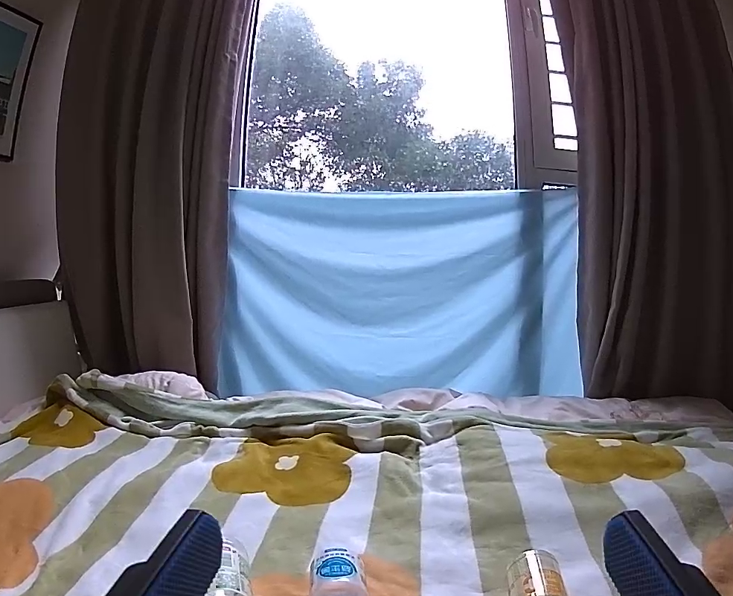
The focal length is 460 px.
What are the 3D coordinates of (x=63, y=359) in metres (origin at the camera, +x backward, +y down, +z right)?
(-1.048, 0.123, -0.836)

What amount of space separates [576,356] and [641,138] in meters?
0.657

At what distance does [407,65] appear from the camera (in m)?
1.337

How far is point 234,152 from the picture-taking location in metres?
1.221

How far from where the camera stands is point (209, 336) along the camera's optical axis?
118.7 cm

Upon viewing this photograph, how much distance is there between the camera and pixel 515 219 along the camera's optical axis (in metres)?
1.235

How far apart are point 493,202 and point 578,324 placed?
413 mm

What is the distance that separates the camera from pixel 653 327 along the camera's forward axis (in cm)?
103.3

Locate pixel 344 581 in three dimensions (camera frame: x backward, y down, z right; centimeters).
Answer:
(-34.0, 24.3, -2.3)

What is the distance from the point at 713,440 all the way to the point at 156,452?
0.998 metres

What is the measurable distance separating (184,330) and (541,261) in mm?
985

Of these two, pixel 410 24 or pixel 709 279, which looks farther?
pixel 410 24

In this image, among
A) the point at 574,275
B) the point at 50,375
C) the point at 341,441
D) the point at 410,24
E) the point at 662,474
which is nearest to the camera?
the point at 662,474

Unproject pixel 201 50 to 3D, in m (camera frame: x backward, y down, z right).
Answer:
(-1.100, -0.720, -0.471)

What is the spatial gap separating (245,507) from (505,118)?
1293 millimetres

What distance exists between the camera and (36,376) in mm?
941

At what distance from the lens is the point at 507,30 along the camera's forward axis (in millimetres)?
1300

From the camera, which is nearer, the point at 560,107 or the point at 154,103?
the point at 154,103

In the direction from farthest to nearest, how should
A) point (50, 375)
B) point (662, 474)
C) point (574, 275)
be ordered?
1. point (574, 275)
2. point (50, 375)
3. point (662, 474)

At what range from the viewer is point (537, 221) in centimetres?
123.6

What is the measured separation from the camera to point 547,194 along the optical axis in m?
1.225

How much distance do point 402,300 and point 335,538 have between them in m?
0.813

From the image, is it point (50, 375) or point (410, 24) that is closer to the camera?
point (50, 375)
